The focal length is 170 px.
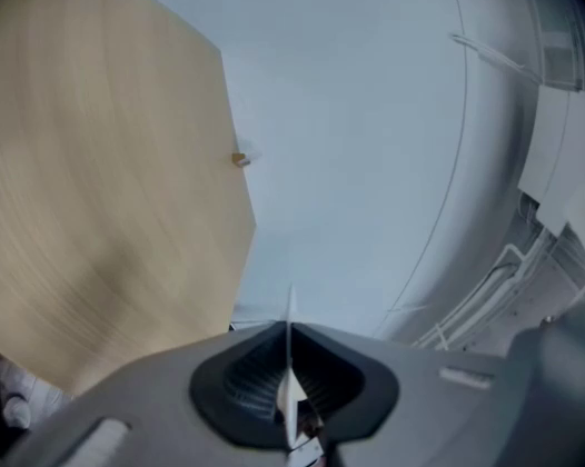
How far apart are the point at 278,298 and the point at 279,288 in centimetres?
15.0

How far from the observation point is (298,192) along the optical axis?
3.124 ft

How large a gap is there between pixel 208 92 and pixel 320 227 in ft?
3.044

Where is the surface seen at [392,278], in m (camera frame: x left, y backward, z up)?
(-0.964, -1.473, -0.424)

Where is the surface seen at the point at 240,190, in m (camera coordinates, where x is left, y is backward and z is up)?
(0.261, -0.820, 0.221)

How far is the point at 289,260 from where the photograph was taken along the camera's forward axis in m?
1.231

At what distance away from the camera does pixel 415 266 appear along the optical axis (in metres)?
1.405

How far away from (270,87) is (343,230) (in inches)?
36.36

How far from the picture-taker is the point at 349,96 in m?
0.677

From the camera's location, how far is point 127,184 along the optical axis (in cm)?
23.0

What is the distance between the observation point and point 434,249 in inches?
50.98

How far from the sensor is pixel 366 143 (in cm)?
81.9

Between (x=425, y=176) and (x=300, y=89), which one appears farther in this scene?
(x=425, y=176)

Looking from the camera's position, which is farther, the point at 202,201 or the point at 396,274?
the point at 396,274

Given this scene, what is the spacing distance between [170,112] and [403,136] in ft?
3.510

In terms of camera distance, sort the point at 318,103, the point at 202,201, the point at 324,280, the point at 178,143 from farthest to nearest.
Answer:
the point at 324,280
the point at 318,103
the point at 202,201
the point at 178,143

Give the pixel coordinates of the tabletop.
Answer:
(65, 192)

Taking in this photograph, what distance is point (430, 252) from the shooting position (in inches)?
51.75
